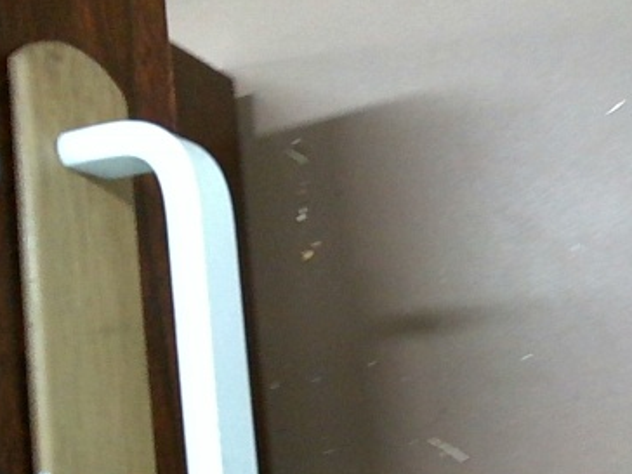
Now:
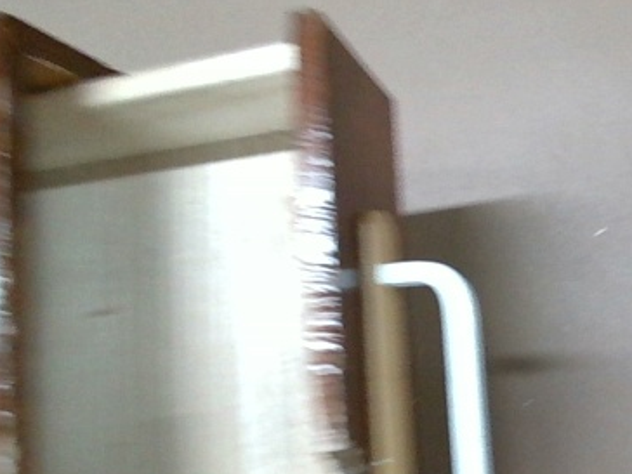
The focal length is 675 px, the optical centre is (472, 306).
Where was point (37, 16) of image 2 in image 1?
out of view
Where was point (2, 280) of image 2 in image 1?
out of view
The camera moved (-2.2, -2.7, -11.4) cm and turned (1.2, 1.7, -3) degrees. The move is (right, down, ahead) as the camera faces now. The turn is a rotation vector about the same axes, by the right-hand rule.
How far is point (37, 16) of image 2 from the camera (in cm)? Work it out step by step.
In image 1: out of view, so can't triangulate
Depth by eye ≈ 49.3 cm
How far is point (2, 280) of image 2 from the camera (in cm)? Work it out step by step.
In image 1: out of view, so can't triangulate
Depth by eye ≈ 22.0 cm
